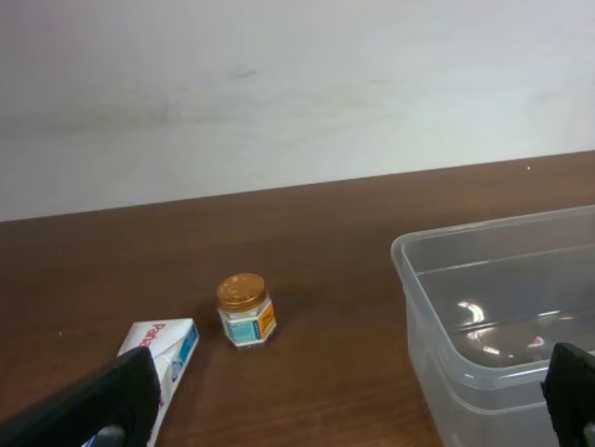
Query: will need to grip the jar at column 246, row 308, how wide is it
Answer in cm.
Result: 4.0 centimetres
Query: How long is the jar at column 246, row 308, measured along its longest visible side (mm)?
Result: 60 millimetres
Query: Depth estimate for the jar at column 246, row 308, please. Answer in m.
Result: 0.317 metres
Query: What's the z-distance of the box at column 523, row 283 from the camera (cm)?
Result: 32.2 centimetres
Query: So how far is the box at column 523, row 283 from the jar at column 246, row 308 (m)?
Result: 0.222 metres
